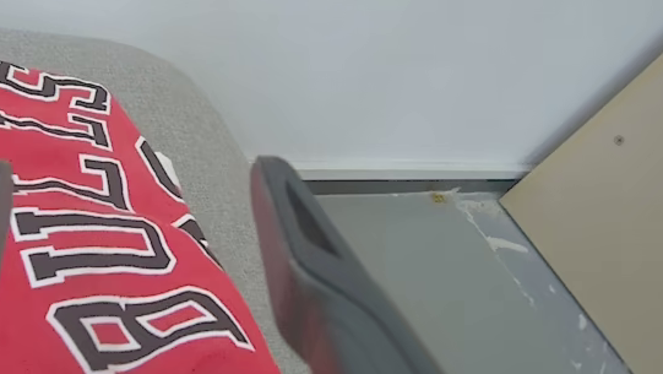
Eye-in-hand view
camera depth of pixel (130, 193) (centimeters) = 22.6
distance camera to pixel (63, 31) (centimeters) = 48.4
pixel (80, 345) distance to camera (centimeters) = 16.5
Distance (pixel (55, 125), pixel (112, 57)) (centimeters) = 17.4
pixel (63, 31) to pixel (130, 193) dist (centimeters) = 33.1
pixel (55, 125) distance from viewpoint (centimeters) = 22.0
pixel (63, 155) distance from viewpoint (centimeters) = 21.1
